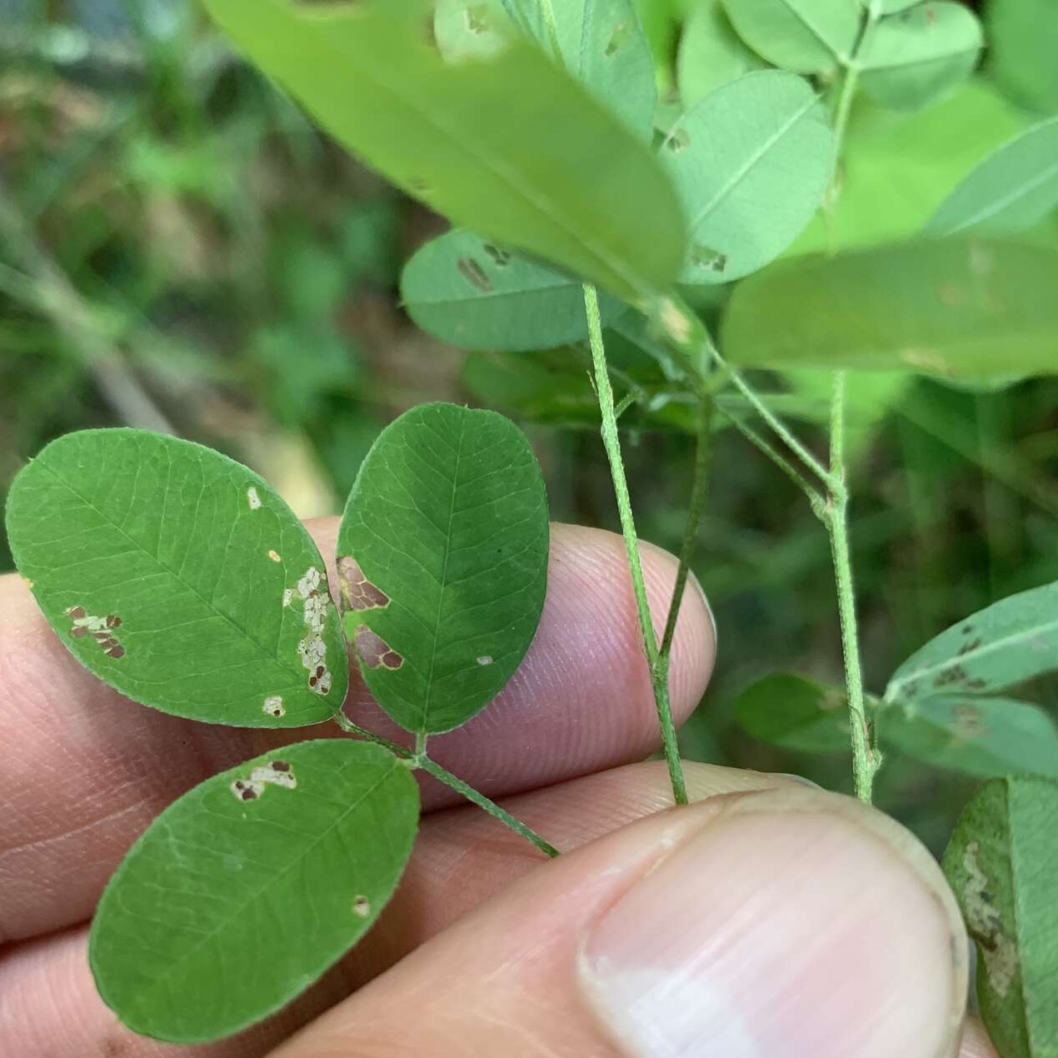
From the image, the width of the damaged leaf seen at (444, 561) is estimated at 0.9 centimeters.
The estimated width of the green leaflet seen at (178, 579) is 1.0 centimeters.
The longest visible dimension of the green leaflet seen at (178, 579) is 1.6 centimeters.
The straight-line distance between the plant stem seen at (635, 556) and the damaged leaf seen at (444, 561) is 0.8 centimeters.
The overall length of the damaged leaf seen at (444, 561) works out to 1.3 centimeters.
